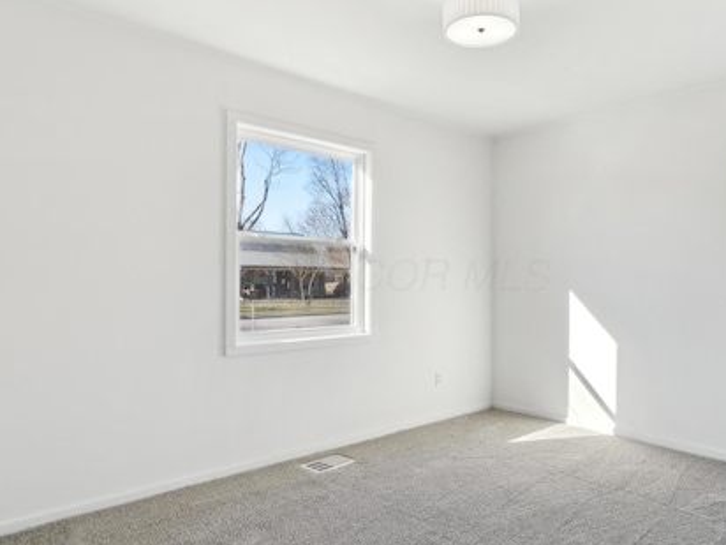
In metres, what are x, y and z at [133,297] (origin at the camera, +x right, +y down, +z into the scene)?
(-1.22, 0.13, 3.26)

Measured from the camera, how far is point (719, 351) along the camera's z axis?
3.53 m

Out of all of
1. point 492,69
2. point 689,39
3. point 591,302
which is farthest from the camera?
point 591,302

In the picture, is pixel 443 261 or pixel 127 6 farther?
pixel 443 261

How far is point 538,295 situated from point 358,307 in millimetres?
1609

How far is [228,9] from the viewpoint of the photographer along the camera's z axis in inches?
118

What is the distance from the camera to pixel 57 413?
9.96ft

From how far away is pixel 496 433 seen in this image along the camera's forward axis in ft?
14.3

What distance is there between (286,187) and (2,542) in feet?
8.06

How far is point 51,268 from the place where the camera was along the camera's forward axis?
3.02 metres

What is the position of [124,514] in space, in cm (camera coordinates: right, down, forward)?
(-120, 124, 308)

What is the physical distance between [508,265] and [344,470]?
242cm

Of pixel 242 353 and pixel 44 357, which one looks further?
pixel 242 353

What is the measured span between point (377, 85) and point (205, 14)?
51.2 inches

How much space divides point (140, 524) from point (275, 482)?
0.77m

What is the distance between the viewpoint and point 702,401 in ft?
11.9

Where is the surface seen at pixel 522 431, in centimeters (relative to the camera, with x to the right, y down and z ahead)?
(128, 127, 439)

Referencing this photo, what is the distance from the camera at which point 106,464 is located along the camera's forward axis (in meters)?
3.18

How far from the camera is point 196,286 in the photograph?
3.50m

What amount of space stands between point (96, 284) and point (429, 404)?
272 cm

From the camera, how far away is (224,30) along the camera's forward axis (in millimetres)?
3245

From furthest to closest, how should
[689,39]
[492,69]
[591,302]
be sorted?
[591,302]
[492,69]
[689,39]

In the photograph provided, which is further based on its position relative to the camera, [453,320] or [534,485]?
[453,320]
